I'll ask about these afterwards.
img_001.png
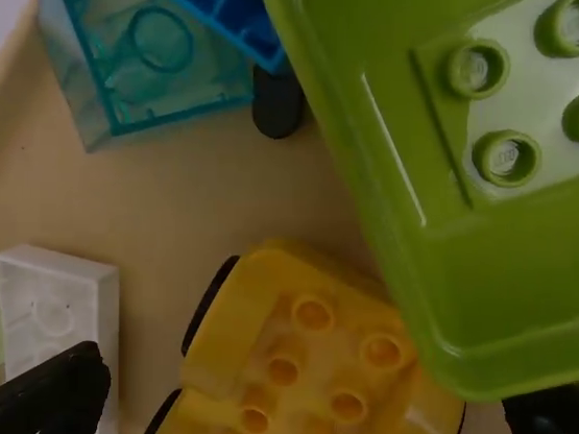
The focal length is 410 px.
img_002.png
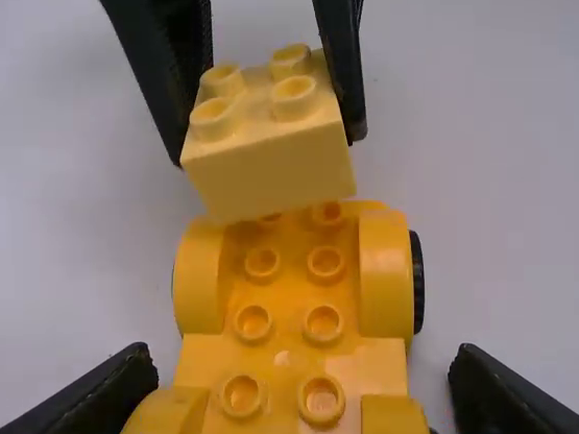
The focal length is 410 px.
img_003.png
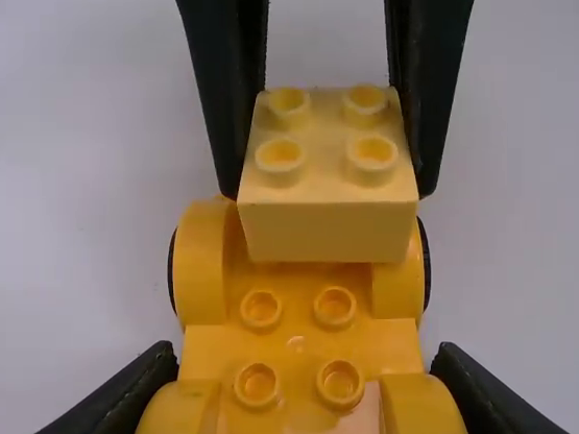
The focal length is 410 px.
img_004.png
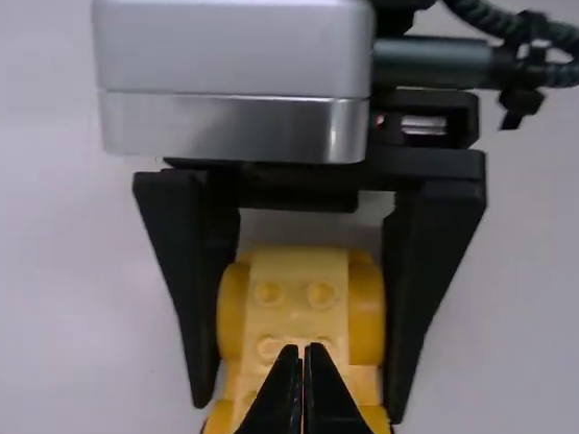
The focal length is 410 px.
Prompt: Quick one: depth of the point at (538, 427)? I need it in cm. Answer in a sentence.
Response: In camera coordinates, the point at (538, 427) has a depth of 14.0 cm.

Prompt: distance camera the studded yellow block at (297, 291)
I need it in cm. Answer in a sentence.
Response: Seen from the camera, the studded yellow block at (297, 291) lies at a depth of 13.0 cm.

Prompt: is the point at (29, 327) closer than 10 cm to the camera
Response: No.

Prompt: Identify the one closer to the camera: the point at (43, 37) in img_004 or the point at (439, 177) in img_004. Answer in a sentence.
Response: Between the point at (43, 37) in img_004 and the point at (439, 177) in img_004, the one closer to the camera is the point at (439, 177) in img_004.

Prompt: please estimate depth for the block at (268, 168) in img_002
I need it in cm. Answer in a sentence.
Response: The block at (268, 168) in img_002 sits 8.2 cm from the camera.

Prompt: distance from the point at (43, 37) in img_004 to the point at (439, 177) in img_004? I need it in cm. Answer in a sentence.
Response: The distance from the point at (43, 37) in img_004 to the point at (439, 177) in img_004 is 32.7 cm.

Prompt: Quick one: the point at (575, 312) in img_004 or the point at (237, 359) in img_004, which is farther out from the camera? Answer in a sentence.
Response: Between the point at (237, 359) in img_004 and the point at (575, 312) in img_004, the one lying at greater depth is the point at (575, 312) in img_004.

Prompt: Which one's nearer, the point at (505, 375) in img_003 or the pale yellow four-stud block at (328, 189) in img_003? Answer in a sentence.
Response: The point at (505, 375) in img_003 and the pale yellow four-stud block at (328, 189) in img_003 differ in depth, and the closer of them is the pale yellow four-stud block at (328, 189) in img_003.

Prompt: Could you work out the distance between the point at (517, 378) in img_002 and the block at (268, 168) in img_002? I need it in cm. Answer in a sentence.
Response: Measured in 3D, the distance from the point at (517, 378) in img_002 to the block at (268, 168) in img_002 is 6.0 cm.

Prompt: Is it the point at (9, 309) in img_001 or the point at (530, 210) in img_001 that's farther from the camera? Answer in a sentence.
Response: Of the point at (9, 309) in img_001 and the point at (530, 210) in img_001, the one with the larger depth is the point at (9, 309) in img_001.

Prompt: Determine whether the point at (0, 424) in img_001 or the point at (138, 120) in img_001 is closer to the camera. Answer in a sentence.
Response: When the point at (0, 424) in img_001 and the point at (138, 120) in img_001 are compared by distance to the camera, the closer is the point at (0, 424) in img_001.

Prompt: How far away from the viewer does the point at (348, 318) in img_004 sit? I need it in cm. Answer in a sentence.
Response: Measured from the camera, the point at (348, 318) in img_004 is 12.7 cm away.

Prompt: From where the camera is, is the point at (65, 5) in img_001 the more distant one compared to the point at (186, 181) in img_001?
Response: No.

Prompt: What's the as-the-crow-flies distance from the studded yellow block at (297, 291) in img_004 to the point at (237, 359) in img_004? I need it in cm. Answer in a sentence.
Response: The real-world distance between the studded yellow block at (297, 291) in img_004 and the point at (237, 359) in img_004 is approximately 2.9 cm.

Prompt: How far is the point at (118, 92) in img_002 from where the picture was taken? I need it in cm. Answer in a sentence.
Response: Looking through the camera, the point at (118, 92) in img_002 is about 21.5 cm away.

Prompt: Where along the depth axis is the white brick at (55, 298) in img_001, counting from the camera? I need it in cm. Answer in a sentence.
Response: As far as I can tell, the white brick at (55, 298) in img_001 is 11.3 cm from the camera.

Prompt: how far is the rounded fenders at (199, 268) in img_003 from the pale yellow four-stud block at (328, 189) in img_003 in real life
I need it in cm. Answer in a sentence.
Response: Measured in 3D, the distance from the pale yellow four-stud block at (328, 189) in img_003 to the rounded fenders at (199, 268) in img_003 is 3.5 cm.

